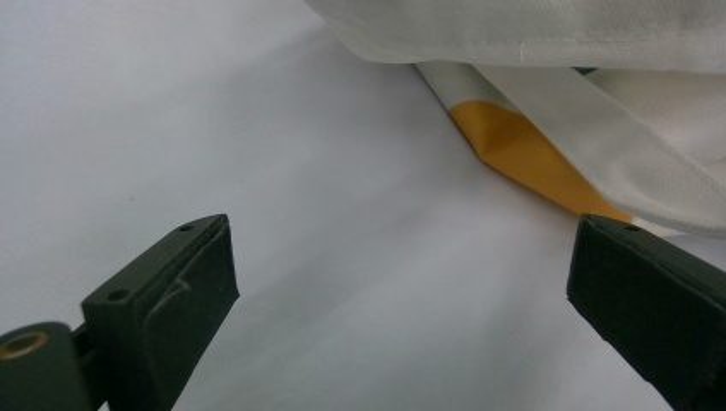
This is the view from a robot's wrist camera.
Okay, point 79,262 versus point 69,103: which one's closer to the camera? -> point 79,262
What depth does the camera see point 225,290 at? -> approx. 8.5 centimeters
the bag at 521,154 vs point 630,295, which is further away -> the bag at 521,154
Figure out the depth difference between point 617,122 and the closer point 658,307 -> approx. 5.0 centimeters
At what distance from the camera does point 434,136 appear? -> approx. 17.8 centimeters
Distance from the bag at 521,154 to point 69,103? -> approx. 19.1 centimeters
